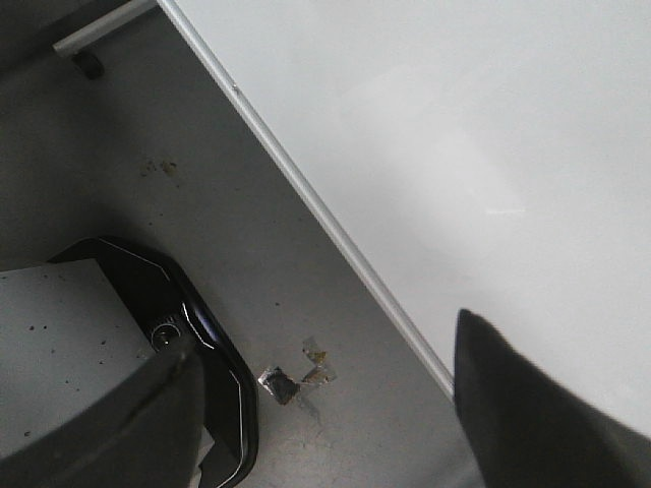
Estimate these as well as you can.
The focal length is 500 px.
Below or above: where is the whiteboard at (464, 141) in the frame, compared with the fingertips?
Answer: above
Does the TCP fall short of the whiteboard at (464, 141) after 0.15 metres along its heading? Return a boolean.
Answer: true
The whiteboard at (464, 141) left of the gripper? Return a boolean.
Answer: false
